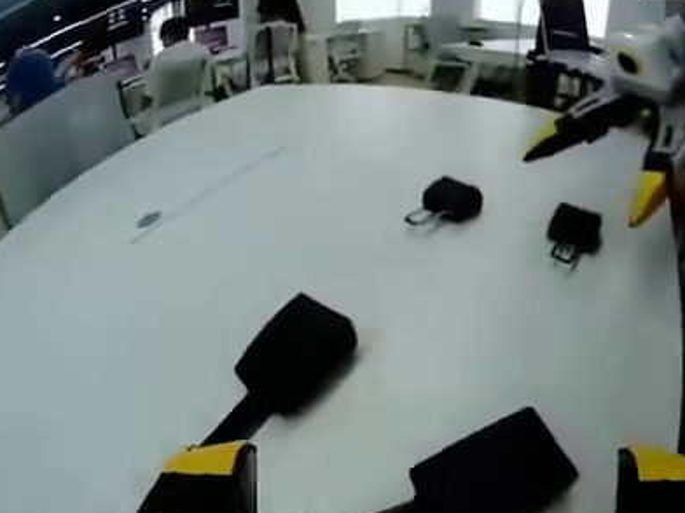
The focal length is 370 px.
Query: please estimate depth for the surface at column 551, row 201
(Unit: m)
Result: Around 0.361 m
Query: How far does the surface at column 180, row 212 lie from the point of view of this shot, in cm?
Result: Around 45.5 cm
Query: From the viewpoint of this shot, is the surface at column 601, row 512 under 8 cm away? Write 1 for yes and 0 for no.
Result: 0
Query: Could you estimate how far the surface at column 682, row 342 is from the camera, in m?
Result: Around 0.187 m
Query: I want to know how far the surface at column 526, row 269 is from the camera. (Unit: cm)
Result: Around 28.0 cm
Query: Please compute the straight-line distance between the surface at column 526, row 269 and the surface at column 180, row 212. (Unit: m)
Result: Around 0.415 m
